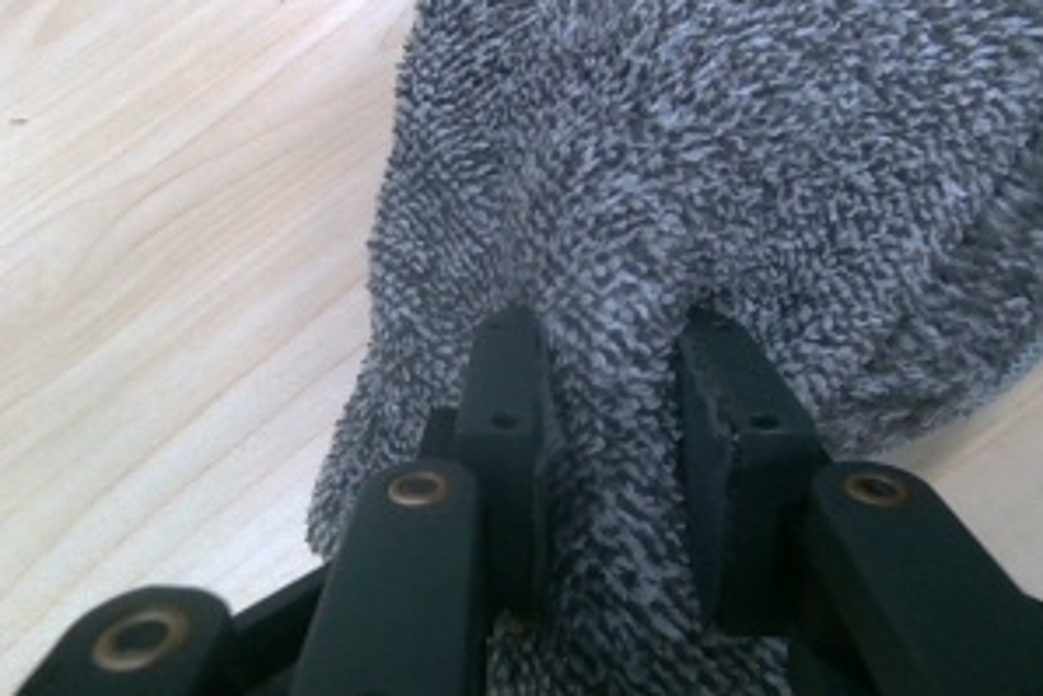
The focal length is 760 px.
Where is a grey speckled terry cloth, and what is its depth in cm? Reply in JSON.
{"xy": [817, 117], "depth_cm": 9.8}
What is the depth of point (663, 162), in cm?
9.7
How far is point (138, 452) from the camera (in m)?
0.169
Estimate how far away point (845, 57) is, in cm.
9.9
